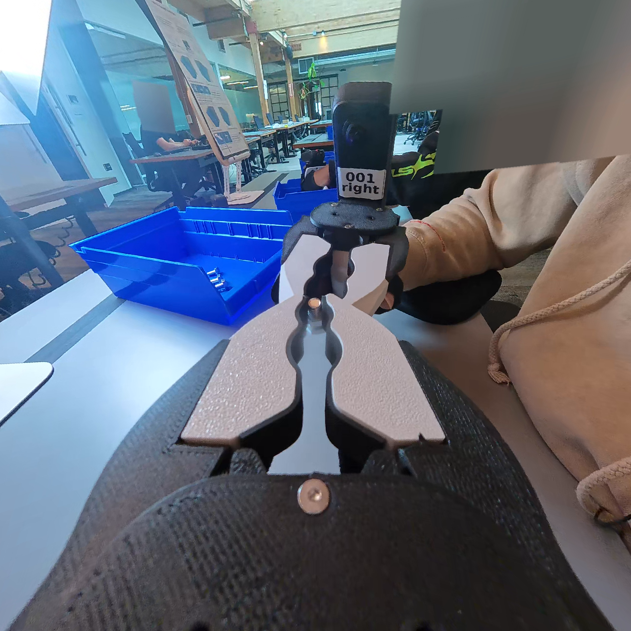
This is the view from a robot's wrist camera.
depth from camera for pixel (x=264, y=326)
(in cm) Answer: 10.2 centimeters
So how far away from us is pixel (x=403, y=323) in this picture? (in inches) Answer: 13.8 inches
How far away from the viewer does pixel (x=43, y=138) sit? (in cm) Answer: 361.5 centimeters
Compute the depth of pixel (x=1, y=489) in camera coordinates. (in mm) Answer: 226 millimeters
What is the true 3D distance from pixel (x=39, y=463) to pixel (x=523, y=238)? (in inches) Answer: 21.5 inches
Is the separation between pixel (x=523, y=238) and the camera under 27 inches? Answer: Yes
